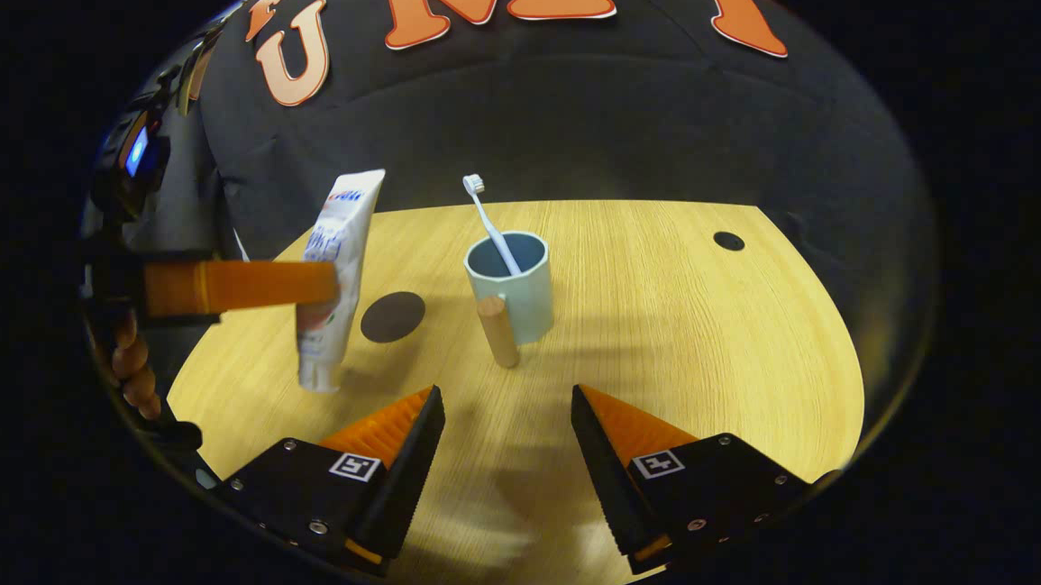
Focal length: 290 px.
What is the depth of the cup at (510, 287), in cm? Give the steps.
Actual span: about 6.6 cm
Edges: (473, 290), (550, 285)
Apparent span = sqrt((550 - 473)^2 + (290 - 285)^2) = 77 px
Distance = focal length * actual span / apparent span = 290 * 6.6 / 77 = 24.9 cm
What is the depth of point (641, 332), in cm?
26.6
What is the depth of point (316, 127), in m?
0.480
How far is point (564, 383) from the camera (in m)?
0.242
